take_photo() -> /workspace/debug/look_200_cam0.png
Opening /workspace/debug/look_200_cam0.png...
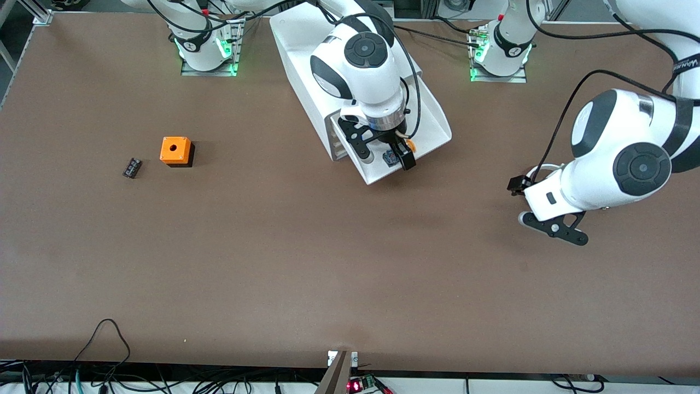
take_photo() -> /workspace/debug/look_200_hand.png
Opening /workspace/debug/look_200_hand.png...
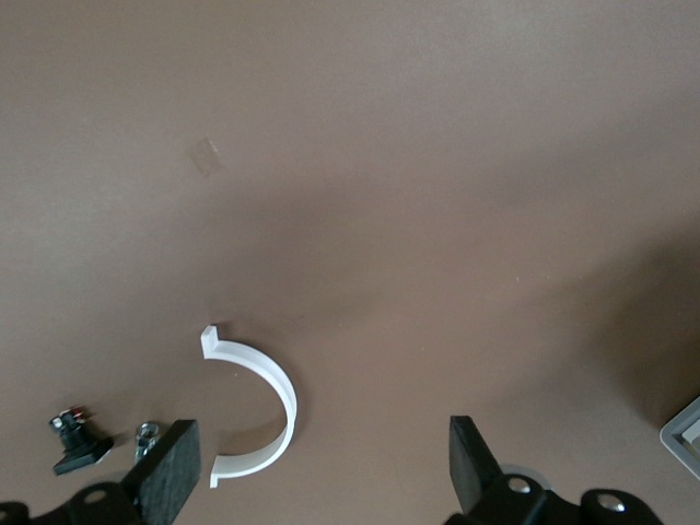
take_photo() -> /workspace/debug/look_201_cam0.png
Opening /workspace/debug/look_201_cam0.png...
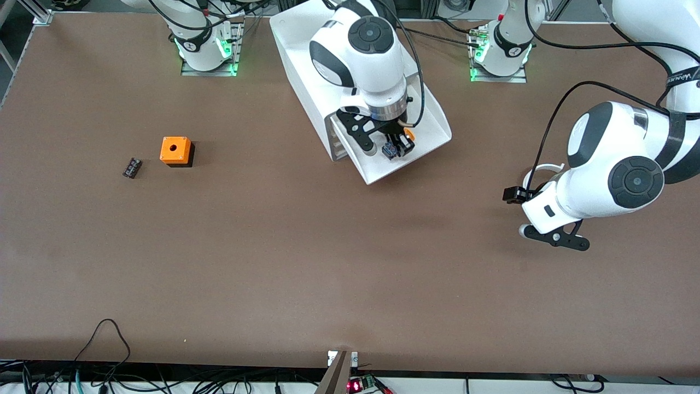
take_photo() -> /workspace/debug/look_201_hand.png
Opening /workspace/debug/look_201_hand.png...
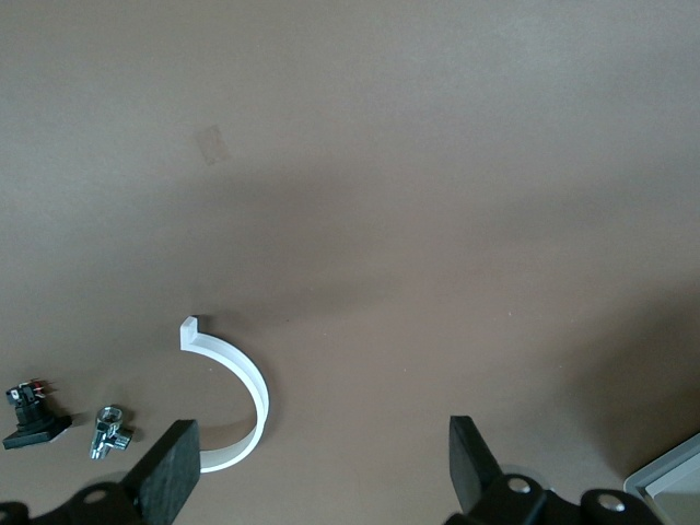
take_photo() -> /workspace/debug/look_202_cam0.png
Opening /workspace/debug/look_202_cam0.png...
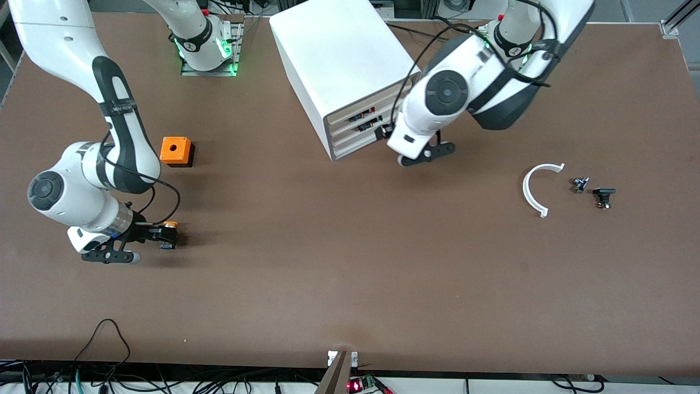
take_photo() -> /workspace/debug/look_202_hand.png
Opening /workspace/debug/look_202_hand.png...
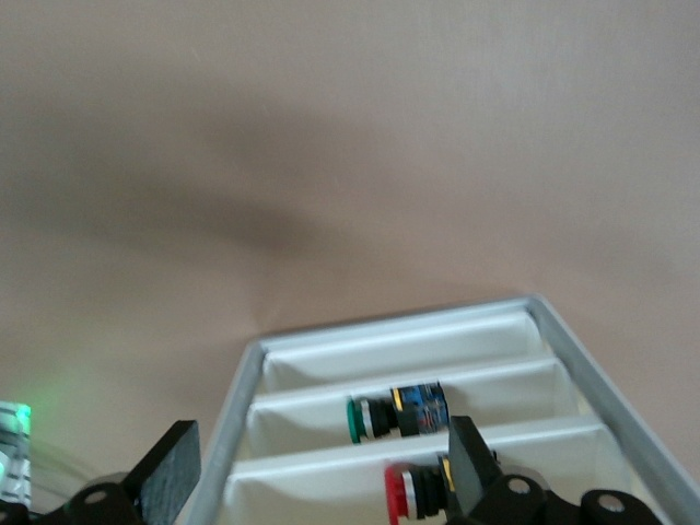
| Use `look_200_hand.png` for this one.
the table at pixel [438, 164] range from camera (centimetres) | 37.7 |
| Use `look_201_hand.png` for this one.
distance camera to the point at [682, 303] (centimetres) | 40.2 |
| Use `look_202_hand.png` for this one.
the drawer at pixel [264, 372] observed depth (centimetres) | 39.8 |
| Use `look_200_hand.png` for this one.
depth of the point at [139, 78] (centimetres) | 35.3 |
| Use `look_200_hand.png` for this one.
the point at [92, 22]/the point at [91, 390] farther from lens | point at [91, 390] |
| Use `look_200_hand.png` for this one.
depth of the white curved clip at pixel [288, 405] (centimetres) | 43.9 |
